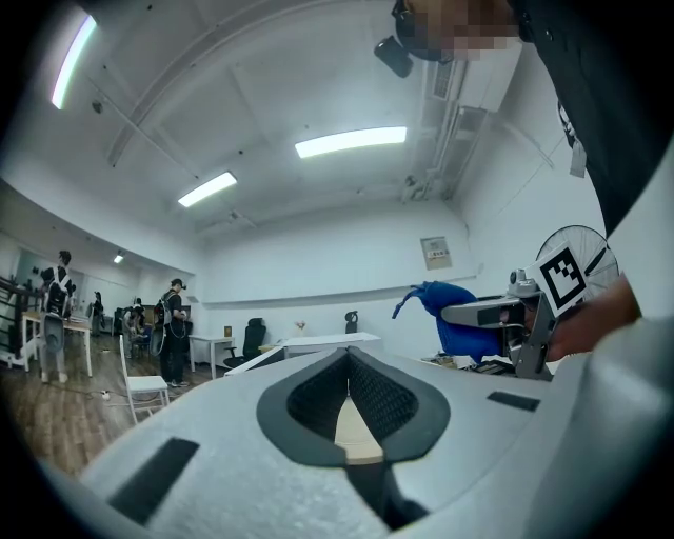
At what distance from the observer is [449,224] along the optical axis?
7.986 ft

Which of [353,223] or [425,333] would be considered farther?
[353,223]

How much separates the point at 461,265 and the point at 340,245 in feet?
6.727

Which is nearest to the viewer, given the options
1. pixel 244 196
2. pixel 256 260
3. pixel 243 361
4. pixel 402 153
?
pixel 402 153

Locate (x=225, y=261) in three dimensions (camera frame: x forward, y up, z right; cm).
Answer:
(310.1, 17.6, -254.7)

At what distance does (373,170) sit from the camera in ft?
7.303

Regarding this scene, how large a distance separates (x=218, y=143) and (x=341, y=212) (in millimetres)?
2301

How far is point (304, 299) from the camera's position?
8.600 feet

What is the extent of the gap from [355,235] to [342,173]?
1039 mm

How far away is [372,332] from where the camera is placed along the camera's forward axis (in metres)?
2.308

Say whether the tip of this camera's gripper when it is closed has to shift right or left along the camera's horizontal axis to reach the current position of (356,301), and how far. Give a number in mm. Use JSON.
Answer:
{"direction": "right", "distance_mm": 245}

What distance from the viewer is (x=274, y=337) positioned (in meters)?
2.551

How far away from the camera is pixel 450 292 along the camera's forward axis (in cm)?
18.3

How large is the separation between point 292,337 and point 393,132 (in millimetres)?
3154

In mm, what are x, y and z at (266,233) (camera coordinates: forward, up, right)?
(3048, 745, -1502)

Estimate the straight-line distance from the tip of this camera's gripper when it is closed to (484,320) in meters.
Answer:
0.162

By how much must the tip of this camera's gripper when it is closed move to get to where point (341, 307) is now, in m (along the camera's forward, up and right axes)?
(2.369, -0.558, 0.014)

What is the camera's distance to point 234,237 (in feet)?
10.569

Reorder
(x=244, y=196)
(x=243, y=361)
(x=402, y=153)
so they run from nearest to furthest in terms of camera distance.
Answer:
(x=402, y=153) < (x=243, y=361) < (x=244, y=196)

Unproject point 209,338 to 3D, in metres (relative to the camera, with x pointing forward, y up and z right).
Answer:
(2.459, -1.358, -2.576)

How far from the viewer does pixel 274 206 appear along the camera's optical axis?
2.711 metres

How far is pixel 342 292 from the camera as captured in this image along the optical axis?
8.161ft

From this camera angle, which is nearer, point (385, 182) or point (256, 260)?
point (385, 182)

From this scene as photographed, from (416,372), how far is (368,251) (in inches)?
100.82

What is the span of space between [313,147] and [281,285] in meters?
2.157

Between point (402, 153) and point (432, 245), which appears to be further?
point (432, 245)

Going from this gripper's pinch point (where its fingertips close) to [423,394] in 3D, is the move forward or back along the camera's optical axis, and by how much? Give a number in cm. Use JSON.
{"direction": "back", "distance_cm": 6.1}
